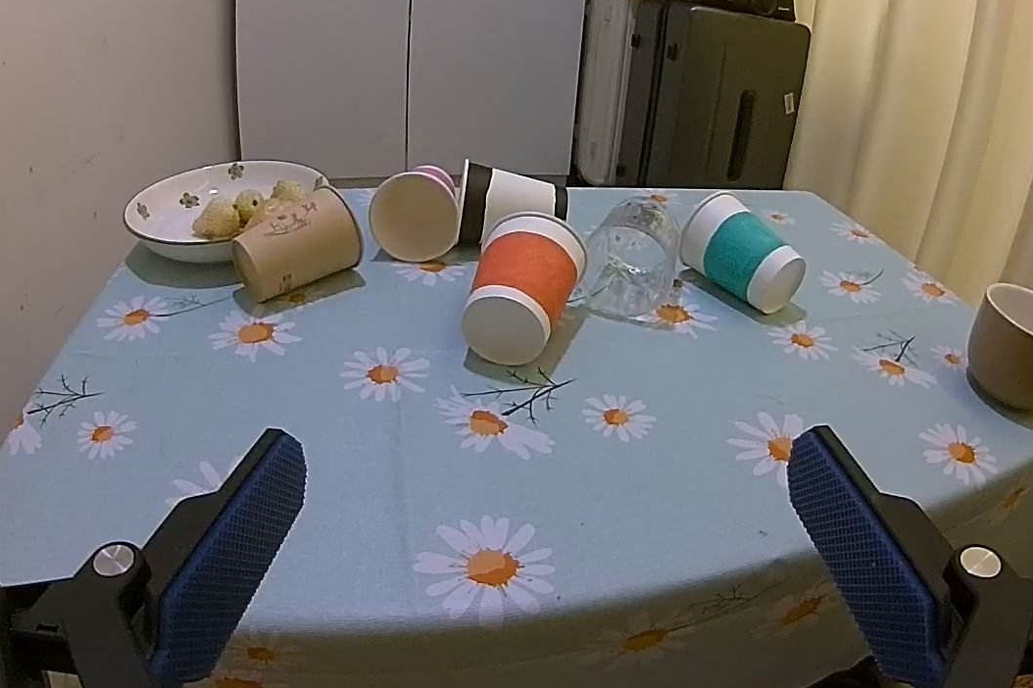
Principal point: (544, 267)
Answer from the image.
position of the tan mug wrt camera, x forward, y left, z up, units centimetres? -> 33.2, -33.7, -5.5
